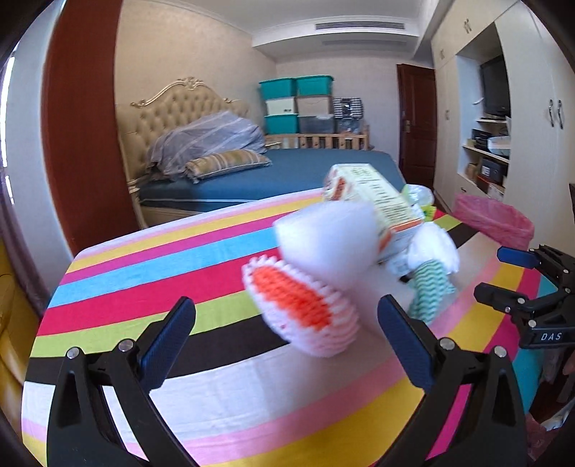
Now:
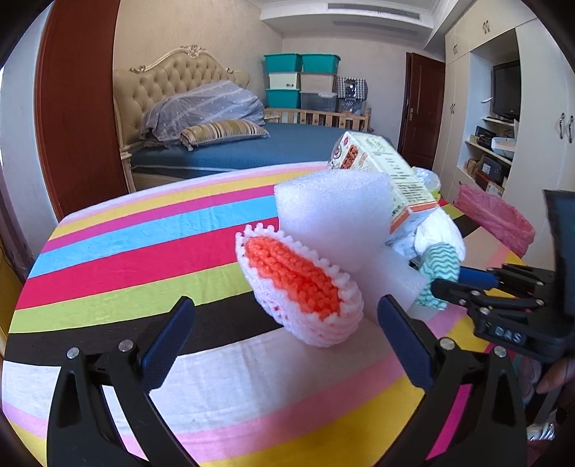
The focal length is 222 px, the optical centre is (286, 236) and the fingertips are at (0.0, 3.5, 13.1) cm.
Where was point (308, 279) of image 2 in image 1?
[304, 299]
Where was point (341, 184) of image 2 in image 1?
[331, 216]
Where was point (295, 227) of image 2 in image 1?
[293, 257]
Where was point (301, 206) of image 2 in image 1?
[296, 239]
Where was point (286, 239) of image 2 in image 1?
[285, 267]
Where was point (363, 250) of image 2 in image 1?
[352, 271]
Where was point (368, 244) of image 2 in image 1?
[356, 266]
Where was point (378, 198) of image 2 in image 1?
[362, 225]
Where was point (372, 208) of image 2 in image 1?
[357, 236]
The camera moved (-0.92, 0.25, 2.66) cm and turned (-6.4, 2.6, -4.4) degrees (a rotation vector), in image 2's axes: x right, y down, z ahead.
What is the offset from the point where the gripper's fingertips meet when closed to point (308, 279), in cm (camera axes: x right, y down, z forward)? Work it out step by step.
In image 1: (304, 299)
Lens distortion: small
With the camera's turn undone = (304, 299) rotated by (6.4, -2.6, 4.4) degrees = (290, 274)
Disparity in x = 290 − 308 = -18 px
Pixels from centre = 290 − 286 = 4 px
Depth = (focal length × move right − pixels from centre × move ahead) ÷ disparity = (222 × (-0.92) − 4 × 2.66) ÷ (-18) = (-204.24 − 10.64) ÷ (-18) = -214.88 ÷ (-18) = 11.9 cm
Right of the camera = (x − centre x) × depth ÷ focal length = (308 − 286) × 11.9 ÷ 222 = 1.2 cm
Down from the camera = (y − centre y) × depth ÷ focal length = (279 − 236) × 11.9 ÷ 222 = 2.3 cm
Offset = (right, down, depth) − fingertips = (1.2, 2.3, 11.9) − (0.0, 3.5, 13.1) = (1.2, -1.2, -1.2) cm
If I closed now, would that point be between the fingertips? maybe
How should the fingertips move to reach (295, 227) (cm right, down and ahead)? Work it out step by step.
In image 1: (293, 257)
Lens distortion: small
With the camera's turn undone = (293, 257) rotated by (6.4, -2.6, 4.4) degrees = (282, 232)
Disparity in x = 282 − 295 = -13 px
Pixels from centre = 282 − 286 = -4 px
Depth = (focal length × move right − pixels from centre × move ahead) ÷ disparity = (222 × (-0.92) − (-4) × 2.66) ÷ (-13) = (-204.24 − (-10.64)) ÷ (-13) = -193.6 ÷ (-13) = 14.9 cm
Right of the camera = (x − centre x) × depth ÷ focal length = (295 − 286) × 14.9 ÷ 222 = 0.6 cm
Down from the camera = (y − centre y) × depth ÷ focal length = (227 − 236) × 14.9 ÷ 222 = -0.6 cm
Offset = (right, down, depth) − fingertips = (0.6, -0.6, 14.9) − (0.0, 3.5, 13.1) = (0.6, -4.1, 1.8) cm
If I closed now, would that point be between the fingertips? no
